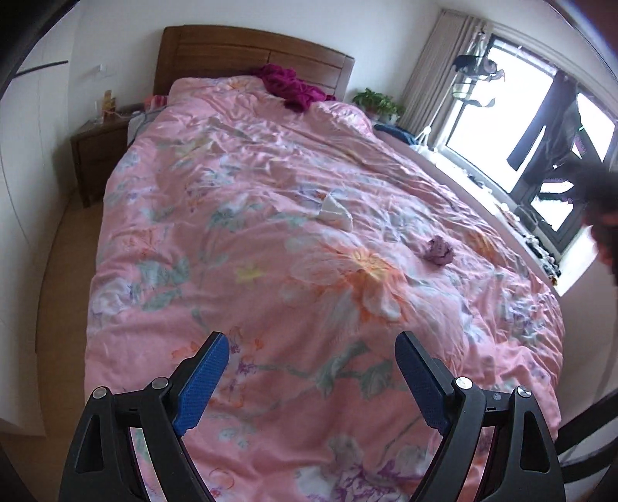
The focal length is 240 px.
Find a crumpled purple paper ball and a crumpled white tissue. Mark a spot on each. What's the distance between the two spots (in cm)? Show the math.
Crumpled purple paper ball: pixel (438, 251), depth ≈ 42.5 cm
Crumpled white tissue: pixel (335, 211), depth ≈ 40.3 cm
Gap in the image plane ≈ 22.2 cm
Depth gap = 42.5 − 40.3 = 2.2 cm
Straight-line distance = √(gap in the image plane² + depth gap²) = √(22.2² + 2.2²) = 22.3 cm
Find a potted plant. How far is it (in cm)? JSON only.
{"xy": [376, 101], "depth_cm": 165.9}
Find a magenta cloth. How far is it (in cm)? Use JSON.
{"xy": [289, 87], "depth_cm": 103.1}
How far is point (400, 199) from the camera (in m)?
0.64
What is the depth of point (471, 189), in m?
1.23
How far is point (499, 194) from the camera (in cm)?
152.9
